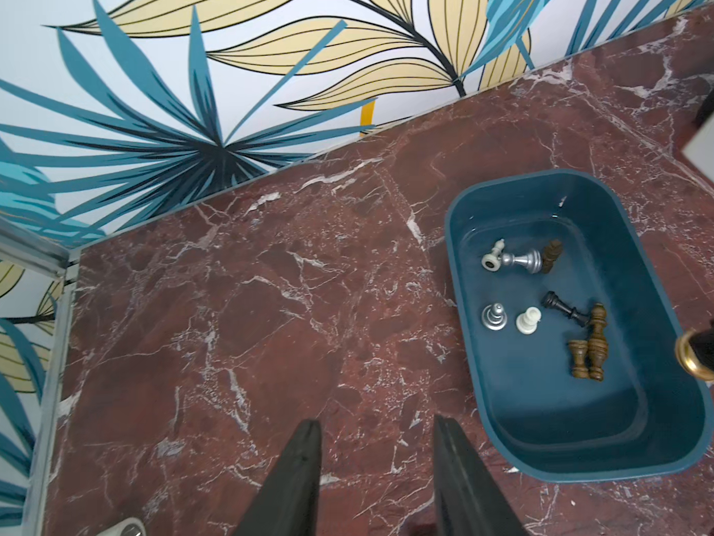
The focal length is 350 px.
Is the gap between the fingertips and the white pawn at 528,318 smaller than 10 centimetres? No.
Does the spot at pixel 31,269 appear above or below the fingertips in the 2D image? Above.
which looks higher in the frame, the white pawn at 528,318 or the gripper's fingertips The white pawn at 528,318.
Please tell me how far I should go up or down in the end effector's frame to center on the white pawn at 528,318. Down 12.4 centimetres.
